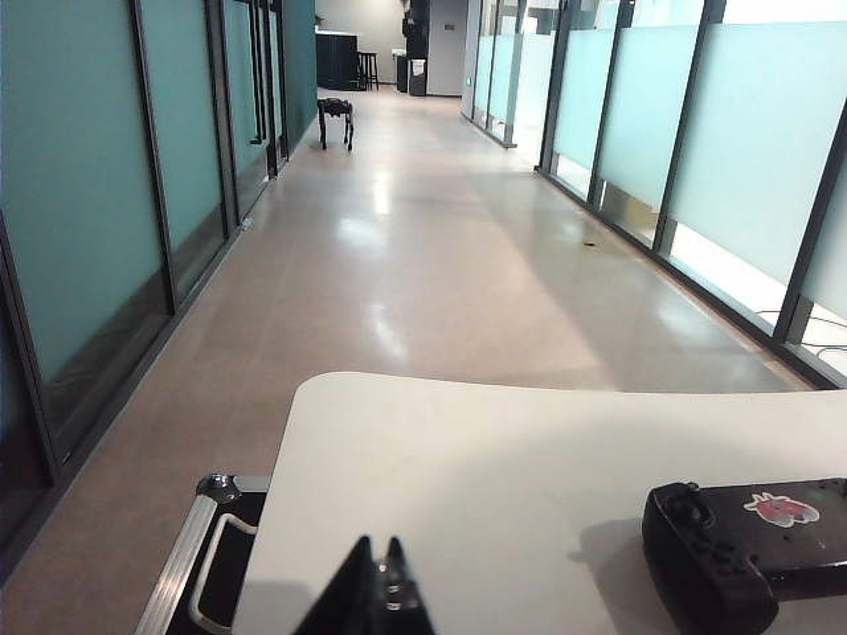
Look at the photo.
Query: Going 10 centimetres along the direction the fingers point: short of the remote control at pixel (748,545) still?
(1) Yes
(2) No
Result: 1
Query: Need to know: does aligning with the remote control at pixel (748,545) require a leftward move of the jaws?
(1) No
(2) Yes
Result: 1
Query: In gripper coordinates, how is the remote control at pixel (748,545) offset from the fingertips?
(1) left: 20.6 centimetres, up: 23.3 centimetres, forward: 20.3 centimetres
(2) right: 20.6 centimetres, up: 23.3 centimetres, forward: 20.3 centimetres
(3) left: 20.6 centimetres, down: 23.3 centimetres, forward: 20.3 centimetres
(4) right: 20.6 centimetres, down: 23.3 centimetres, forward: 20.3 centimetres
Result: 4
